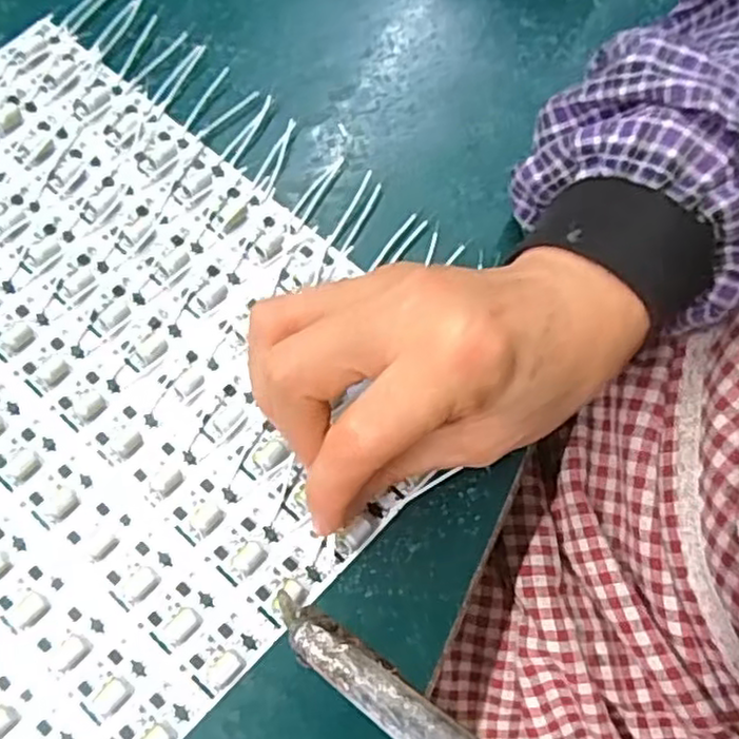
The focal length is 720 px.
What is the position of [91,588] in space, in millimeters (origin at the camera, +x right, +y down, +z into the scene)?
(-104, 82, 247)

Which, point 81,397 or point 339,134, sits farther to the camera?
point 339,134

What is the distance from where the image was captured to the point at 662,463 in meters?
0.334

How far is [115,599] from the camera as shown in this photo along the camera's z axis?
0.246 m

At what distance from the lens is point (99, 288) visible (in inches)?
11.95

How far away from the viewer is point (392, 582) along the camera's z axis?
265 mm

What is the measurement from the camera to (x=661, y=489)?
33.0 centimetres

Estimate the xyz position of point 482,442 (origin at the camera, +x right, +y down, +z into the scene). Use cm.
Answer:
(3.6, 2.6, 24.6)

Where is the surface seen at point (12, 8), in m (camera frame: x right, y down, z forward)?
(-0.181, -0.177, 0.374)

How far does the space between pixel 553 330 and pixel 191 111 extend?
0.693 ft

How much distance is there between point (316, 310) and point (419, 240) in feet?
0.378

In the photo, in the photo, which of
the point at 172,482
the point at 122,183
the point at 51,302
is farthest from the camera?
the point at 122,183

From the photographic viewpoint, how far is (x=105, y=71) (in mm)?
358

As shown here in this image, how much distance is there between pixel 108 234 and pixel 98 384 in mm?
72

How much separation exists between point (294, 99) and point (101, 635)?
0.255 m

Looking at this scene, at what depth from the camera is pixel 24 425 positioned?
272 millimetres

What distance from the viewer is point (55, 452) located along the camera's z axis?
0.881 feet

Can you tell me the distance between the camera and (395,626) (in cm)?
25.7

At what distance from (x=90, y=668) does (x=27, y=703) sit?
0.082 feet

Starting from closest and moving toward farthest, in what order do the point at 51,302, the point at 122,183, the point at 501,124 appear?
the point at 51,302 < the point at 122,183 < the point at 501,124

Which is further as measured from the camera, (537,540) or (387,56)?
(387,56)

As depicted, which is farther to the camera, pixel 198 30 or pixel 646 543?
pixel 198 30

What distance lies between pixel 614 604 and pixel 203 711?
0.628 feet
